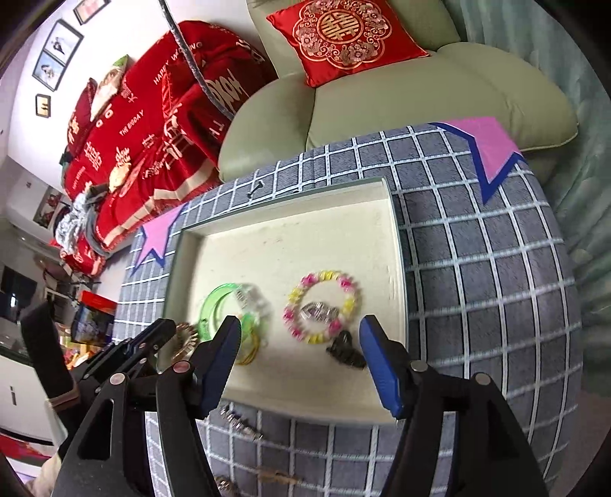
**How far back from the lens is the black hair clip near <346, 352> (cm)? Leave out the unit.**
17.3

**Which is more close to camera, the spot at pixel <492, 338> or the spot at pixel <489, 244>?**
spot at pixel <492, 338>

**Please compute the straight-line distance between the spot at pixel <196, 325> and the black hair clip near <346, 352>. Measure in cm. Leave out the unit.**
19.8

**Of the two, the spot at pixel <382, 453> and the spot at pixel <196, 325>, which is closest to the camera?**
spot at pixel <382, 453>

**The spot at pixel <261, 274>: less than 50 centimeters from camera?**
yes

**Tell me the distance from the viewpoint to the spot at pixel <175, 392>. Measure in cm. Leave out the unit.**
6.2

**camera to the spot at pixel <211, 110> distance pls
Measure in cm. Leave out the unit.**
60.6

